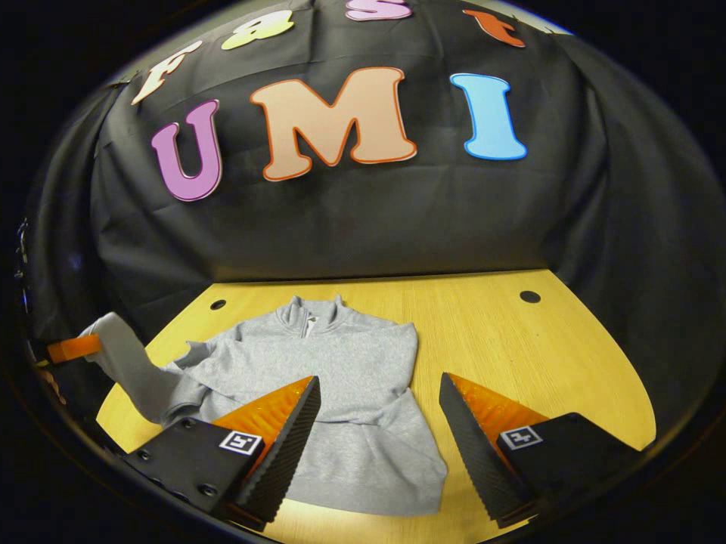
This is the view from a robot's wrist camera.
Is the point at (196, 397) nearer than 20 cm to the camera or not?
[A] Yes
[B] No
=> [B]
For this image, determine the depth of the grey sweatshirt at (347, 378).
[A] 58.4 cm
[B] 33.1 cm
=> [B]
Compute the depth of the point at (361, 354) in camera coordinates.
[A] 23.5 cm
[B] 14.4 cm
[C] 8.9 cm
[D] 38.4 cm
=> [D]
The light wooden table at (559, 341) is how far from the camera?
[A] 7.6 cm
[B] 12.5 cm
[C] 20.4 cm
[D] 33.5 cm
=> [D]
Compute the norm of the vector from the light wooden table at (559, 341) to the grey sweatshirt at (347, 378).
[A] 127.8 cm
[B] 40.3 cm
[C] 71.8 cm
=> [B]
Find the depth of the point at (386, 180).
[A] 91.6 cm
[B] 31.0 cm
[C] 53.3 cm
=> [C]
